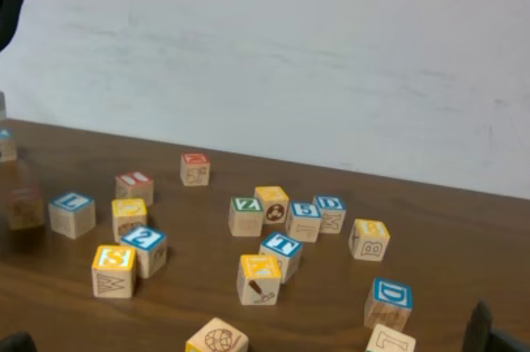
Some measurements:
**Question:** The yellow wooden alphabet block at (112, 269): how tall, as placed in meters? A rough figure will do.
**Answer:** Its top is 0.03m up.

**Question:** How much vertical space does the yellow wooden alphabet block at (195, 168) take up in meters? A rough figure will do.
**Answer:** It's 0.03m tall.

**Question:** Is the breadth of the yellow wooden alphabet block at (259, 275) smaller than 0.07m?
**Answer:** Yep.

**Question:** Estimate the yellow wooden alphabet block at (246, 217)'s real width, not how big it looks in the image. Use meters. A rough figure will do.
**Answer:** Around 0.03m across.

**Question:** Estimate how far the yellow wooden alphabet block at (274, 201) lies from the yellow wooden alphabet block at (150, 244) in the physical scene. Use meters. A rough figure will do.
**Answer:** Looks like 0.15m.

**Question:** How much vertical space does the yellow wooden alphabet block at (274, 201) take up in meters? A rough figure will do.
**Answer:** It stands 0.03m high.

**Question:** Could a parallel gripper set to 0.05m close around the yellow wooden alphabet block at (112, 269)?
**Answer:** Yep.

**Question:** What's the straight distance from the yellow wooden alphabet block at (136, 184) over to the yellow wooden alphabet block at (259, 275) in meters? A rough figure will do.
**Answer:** roughly 0.18m

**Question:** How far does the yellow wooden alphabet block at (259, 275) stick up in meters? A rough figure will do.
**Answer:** It's 0.03m tall.

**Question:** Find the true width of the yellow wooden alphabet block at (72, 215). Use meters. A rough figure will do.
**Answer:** 0.04m, roughly.

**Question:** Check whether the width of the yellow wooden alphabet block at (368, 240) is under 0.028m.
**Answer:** Nope.

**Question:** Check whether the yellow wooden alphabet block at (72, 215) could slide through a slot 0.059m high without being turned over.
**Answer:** Yep.

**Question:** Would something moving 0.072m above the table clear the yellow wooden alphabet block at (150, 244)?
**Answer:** Yep.

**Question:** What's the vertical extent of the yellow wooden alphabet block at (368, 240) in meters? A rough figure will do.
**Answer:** It stands 0.03m high.

